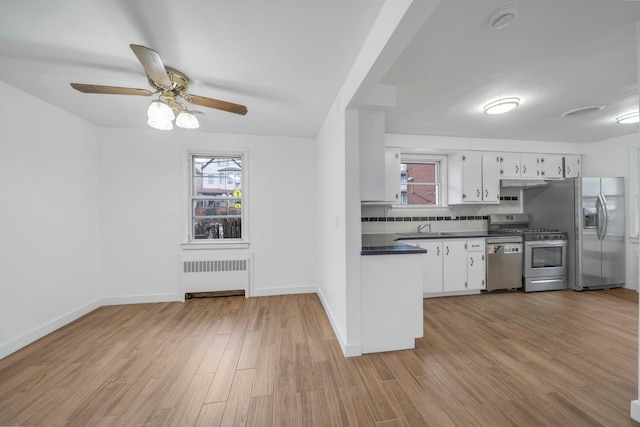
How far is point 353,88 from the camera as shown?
6.10ft

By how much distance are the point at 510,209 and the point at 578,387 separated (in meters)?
3.46

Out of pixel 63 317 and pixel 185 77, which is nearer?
pixel 185 77

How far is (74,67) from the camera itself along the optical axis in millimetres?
1906

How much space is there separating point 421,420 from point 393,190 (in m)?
2.69

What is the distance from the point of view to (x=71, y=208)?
283cm

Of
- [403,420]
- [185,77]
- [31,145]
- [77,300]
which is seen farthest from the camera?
[77,300]

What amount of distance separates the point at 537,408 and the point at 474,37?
248cm

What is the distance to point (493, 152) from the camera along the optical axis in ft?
13.1

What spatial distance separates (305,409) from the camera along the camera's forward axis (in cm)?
153

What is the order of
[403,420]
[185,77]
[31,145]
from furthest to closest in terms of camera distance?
[31,145] → [185,77] → [403,420]

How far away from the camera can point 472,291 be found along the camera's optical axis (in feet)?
12.0

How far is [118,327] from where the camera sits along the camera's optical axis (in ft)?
8.64

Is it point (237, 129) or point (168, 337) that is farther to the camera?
point (237, 129)

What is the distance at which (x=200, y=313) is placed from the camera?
9.86 ft

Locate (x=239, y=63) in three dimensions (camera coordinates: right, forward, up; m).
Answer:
(-0.64, 1.86, 1.19)

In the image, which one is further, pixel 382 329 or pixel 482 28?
pixel 382 329

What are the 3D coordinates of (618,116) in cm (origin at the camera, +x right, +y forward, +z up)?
(386, 303, 125)

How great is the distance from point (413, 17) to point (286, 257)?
321cm

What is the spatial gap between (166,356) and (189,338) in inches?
12.2

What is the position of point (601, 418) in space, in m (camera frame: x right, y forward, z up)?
(1.73, 1.44, -1.26)

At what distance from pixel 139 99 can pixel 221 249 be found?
2.10 metres

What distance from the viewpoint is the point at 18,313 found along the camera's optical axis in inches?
88.0
